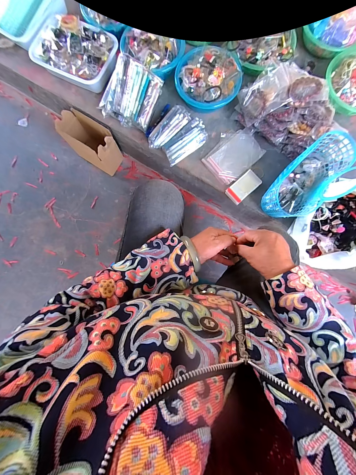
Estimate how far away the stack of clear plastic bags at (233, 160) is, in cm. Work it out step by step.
Edges: (213, 174), (254, 137)
Actual size ≈ 19.9 cm
Size in the image = √((254 − 213)² + (174 − 137)²) = 55 px
Focal length ≈ 190 px
Distance = focal length × actual size ÷ size in the image = 190 × 19.9 ÷ 55 = 68.7 cm
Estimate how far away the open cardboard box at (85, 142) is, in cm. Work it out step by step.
Edges: (57, 119), (122, 162)
Actual size ≈ 33.0 cm
Size in the image = √((122 − 57)² + (162 − 119)²) = 78 px
Distance = focal length × actual size ÷ size in the image = 190 × 33.0 ÷ 78 = 80.4 cm
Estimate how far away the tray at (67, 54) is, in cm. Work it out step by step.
Edges: (38, 33), (113, 69)
Actual size ≈ 30.7 cm
Size in the image = √((113 − 38)² + (69 − 33)²) = 83 px
Distance = focal length × actual size ÷ size in the image = 190 × 30.7 ÷ 83 = 70.3 cm
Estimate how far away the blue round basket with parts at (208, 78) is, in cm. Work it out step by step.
Edges: (174, 78), (242, 78)
Actual size ≈ 24.6 cm
Size in the image = 242 − 174 = 68 px
Distance = focal length × actual size ÷ size in the image = 190 × 24.6 ÷ 68 = 68.7 cm
